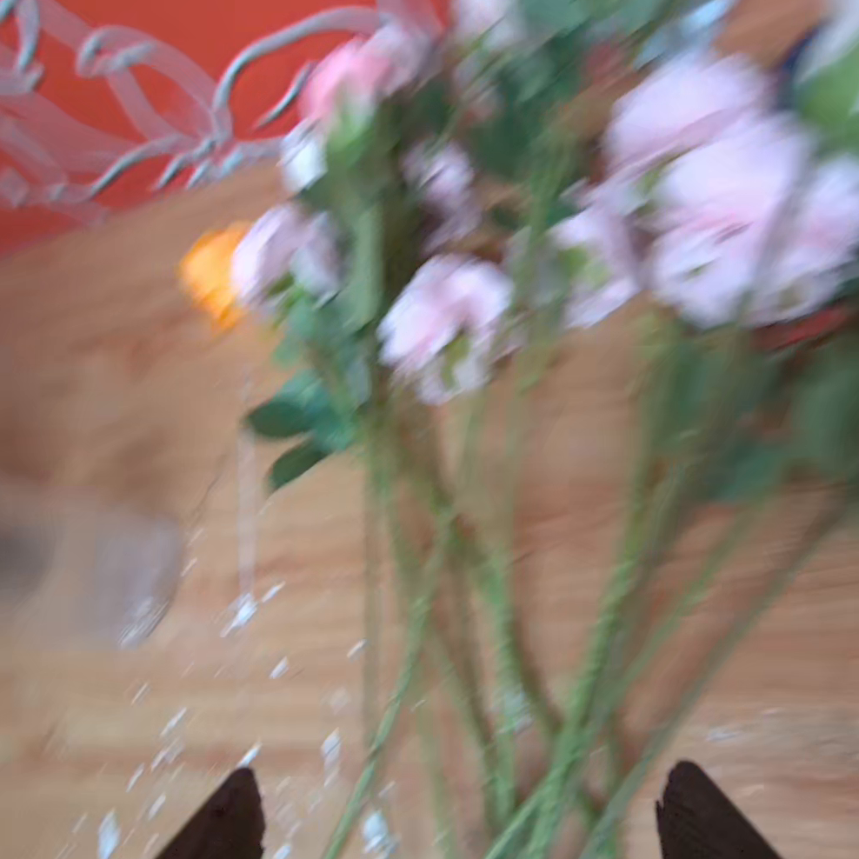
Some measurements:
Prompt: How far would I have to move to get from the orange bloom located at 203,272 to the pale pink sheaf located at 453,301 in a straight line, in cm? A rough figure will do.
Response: 20 cm

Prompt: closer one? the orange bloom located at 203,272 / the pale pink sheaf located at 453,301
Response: The pale pink sheaf

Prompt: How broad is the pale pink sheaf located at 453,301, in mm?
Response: 59 mm

